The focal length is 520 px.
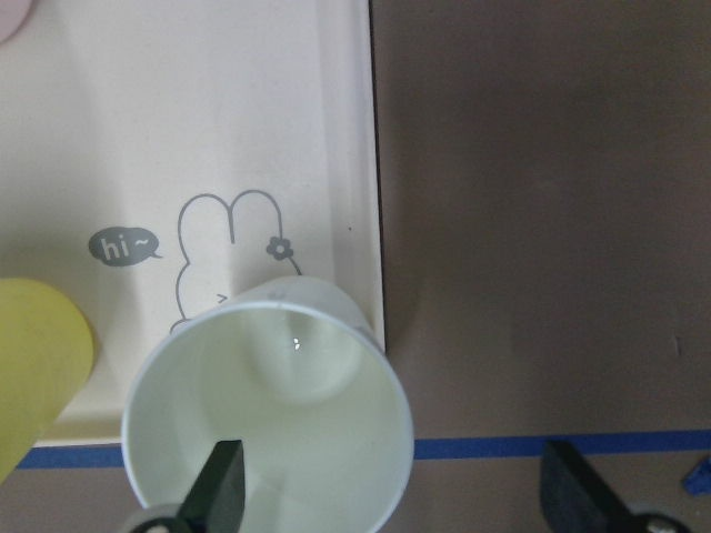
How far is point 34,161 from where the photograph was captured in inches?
7.90

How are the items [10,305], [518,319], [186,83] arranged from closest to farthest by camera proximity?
[10,305] < [186,83] < [518,319]

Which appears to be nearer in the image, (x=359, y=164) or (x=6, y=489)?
(x=359, y=164)

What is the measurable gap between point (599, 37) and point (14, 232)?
240 millimetres

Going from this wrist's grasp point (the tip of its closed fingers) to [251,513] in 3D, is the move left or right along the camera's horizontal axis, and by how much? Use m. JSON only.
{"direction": "left", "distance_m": 0.045}

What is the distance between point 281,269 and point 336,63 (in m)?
0.08

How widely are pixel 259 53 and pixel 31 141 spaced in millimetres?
95

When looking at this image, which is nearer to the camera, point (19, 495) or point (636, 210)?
point (636, 210)

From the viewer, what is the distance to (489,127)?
7.87 inches

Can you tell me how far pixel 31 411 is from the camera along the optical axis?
0.16 metres

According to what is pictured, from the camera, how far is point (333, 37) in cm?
19.1

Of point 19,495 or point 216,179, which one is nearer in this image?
point 216,179

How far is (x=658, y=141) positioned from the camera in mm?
201

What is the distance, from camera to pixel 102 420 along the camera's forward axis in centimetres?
22.3

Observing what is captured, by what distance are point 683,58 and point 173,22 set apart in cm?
19.3

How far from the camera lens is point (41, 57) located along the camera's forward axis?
0.633 feet

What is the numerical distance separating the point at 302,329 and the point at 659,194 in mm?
154

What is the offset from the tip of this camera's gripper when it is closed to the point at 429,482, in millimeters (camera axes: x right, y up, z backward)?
(19, -39, -71)

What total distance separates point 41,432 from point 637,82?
25.1 centimetres

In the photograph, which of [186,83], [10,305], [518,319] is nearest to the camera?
[10,305]

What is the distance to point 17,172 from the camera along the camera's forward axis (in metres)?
0.20

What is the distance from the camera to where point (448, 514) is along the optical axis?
23.5cm

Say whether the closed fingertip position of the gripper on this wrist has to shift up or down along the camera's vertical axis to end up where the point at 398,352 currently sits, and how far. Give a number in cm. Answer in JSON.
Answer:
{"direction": "up", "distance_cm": 2.2}

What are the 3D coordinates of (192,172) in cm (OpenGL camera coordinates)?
(-6.5, 3.8, -20.2)

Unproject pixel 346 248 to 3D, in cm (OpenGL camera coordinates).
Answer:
(-0.5, 0.8, -20.7)

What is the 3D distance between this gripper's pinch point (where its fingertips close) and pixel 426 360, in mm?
64

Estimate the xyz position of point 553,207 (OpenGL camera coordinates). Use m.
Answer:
(0.078, 0.025, -0.206)
